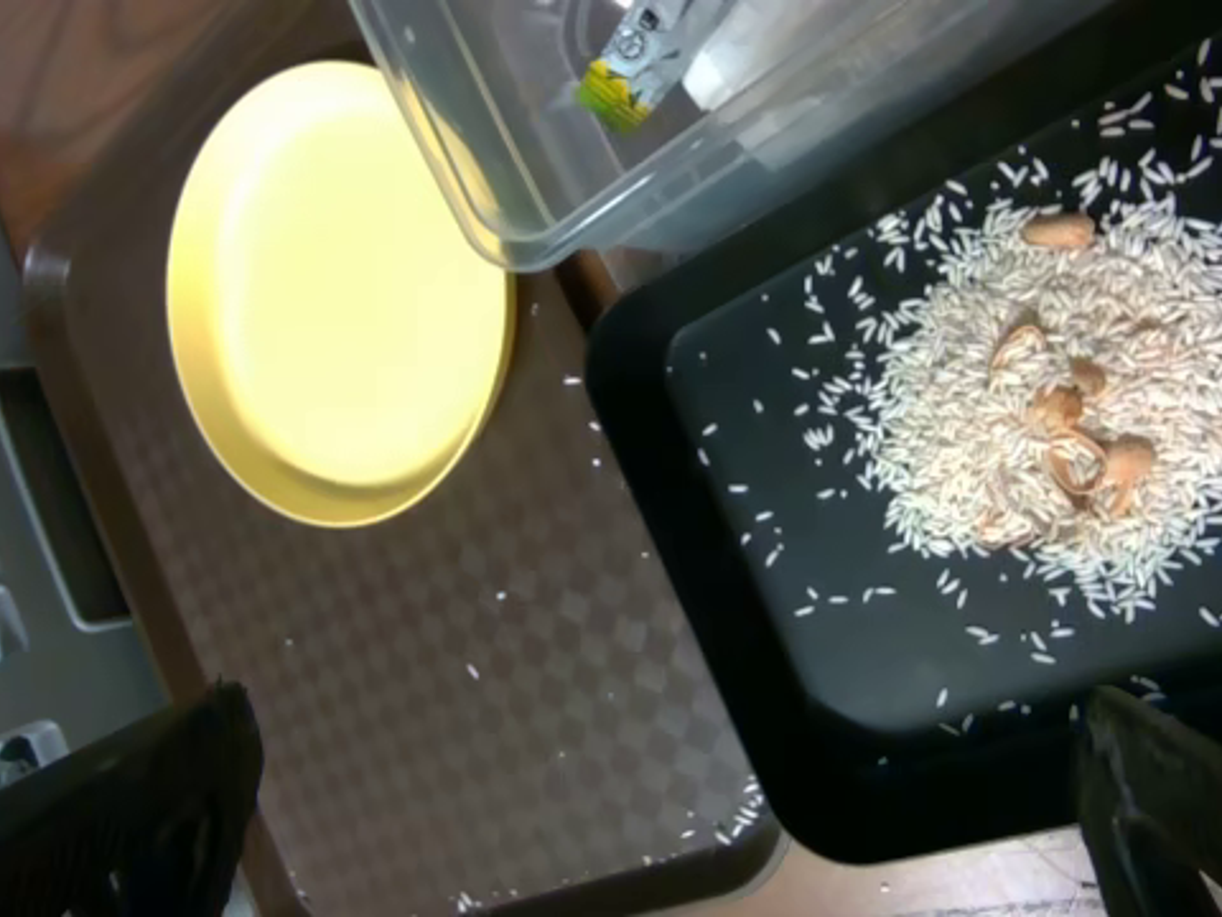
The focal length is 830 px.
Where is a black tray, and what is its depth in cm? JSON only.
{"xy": [892, 790], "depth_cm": 26.9}
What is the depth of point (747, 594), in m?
0.29
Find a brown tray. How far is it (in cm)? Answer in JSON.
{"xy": [512, 788], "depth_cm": 34.2}
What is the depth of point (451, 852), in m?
0.36
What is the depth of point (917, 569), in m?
0.26
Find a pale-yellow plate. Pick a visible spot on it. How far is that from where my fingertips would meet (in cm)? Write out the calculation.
Where the fingertips would meet: at (652, 759), depth ≈ 9.5 cm
Pale-yellow plate: at (342, 309), depth ≈ 35.1 cm
Forward = object depth - fingertip depth = 35.1 - 9.5 = 25.6 cm
Right of the fingertips ≈ -13.2 cm
Down from the fingertips ≈ -9.7 cm
Total distance = sqrt(forward^2 + right^2 + down^2) = sqrt(25.6^2 + (-13.2)^2 + (-9.7)^2) = 30.4 cm
